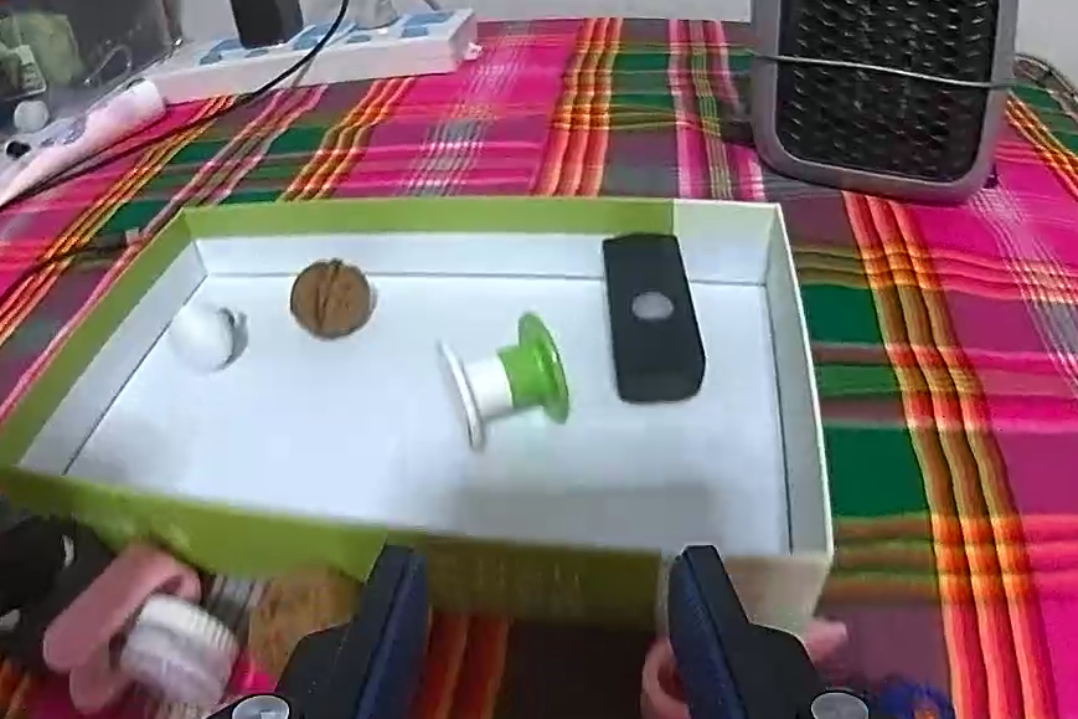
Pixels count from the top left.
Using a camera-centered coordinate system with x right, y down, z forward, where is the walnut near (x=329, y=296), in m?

[-0.074, -0.028, 0.262]

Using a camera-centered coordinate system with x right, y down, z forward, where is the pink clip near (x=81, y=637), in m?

[-0.115, 0.066, 0.159]

